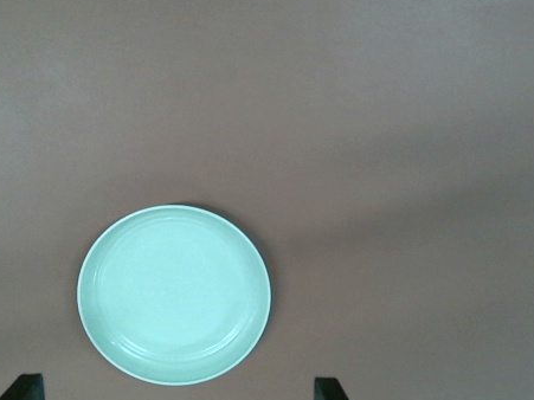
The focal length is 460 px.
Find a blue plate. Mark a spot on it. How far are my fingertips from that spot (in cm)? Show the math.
Where the fingertips would meet: at (183, 387), depth ~ 16.4 cm
Blue plate: at (175, 289), depth ~ 49.0 cm
Ahead = object depth - fingertip depth = 49.0 - 16.4 = 32.6 cm
Right of the fingertips ~ -3.0 cm
Down from the fingertips ~ 1.3 cm
Straight-line distance = sqrt(ahead**2 + right**2 + down**2) = sqrt(32.6**2 + (-3.0)**2 + 1.3**2) = 32.8 cm
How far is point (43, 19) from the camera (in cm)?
42.7
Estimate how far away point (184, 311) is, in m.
0.496
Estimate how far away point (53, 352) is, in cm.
50.9
